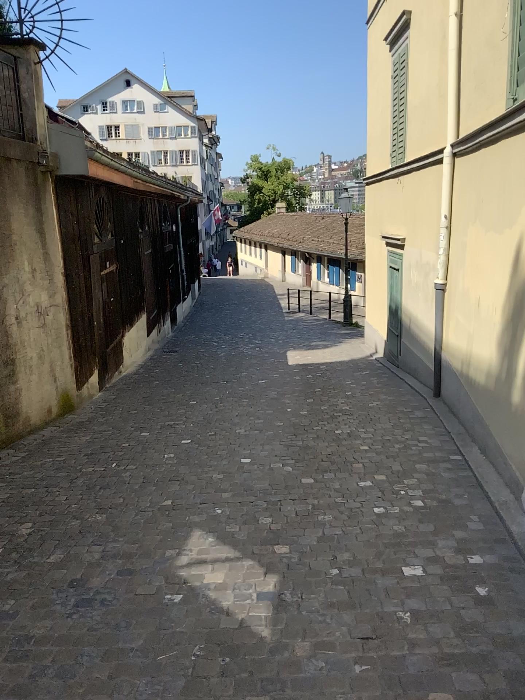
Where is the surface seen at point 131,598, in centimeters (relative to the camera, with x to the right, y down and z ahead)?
(-63, 120, 279)

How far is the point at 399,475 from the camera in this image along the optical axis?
4.31m

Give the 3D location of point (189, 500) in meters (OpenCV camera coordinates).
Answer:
(-0.52, 1.06, 4.07)

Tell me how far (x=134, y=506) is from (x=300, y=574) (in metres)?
1.54

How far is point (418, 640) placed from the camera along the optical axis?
2350 mm

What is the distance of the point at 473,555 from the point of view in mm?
3027

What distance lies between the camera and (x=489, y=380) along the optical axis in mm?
4492

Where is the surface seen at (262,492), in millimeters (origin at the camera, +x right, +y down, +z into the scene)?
(-8, 1029, 4160)

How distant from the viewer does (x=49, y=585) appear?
2992 millimetres

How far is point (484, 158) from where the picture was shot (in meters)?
4.58

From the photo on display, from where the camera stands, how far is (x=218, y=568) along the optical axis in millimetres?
3031

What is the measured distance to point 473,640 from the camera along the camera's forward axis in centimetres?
234

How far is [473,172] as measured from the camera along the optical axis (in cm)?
488

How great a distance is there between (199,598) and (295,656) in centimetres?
63

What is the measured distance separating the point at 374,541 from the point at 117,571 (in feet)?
4.61

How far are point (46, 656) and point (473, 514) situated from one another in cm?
246
